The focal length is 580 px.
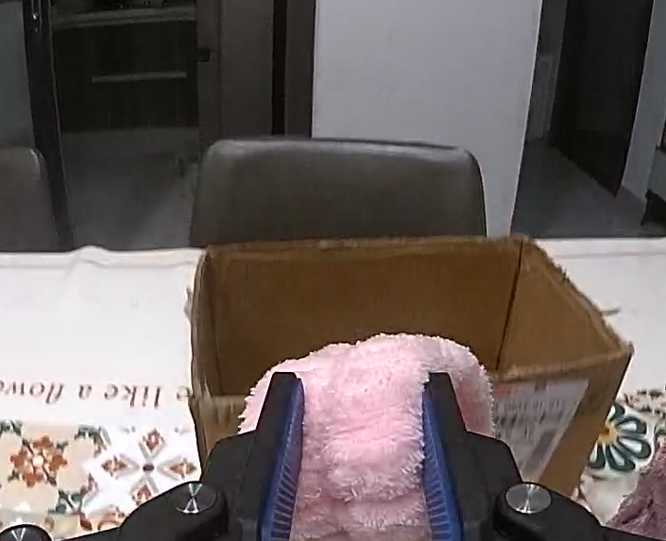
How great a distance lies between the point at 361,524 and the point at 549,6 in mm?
3790

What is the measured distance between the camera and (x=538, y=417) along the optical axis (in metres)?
0.292

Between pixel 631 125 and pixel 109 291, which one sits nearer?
pixel 109 291

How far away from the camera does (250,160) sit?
71.4cm

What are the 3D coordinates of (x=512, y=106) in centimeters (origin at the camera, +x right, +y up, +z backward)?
(48.0, 43.9, -146.2)

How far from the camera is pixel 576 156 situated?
3245 mm

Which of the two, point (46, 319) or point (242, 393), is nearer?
point (242, 393)

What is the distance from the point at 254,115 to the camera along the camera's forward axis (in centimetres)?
156.6

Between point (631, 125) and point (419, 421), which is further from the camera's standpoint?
point (631, 125)

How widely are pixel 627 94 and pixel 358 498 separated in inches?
121.73

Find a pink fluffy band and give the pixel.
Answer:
[367, 450]

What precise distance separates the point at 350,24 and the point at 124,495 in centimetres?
123.0

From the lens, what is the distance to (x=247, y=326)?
404 mm

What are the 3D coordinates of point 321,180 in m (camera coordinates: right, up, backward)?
(-0.014, 0.112, -0.721)

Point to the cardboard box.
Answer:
[394,308]

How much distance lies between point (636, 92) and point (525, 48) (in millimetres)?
1580

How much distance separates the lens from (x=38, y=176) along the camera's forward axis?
68.3cm

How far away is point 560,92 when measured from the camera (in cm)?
337.4

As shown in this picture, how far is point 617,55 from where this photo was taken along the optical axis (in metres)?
2.707
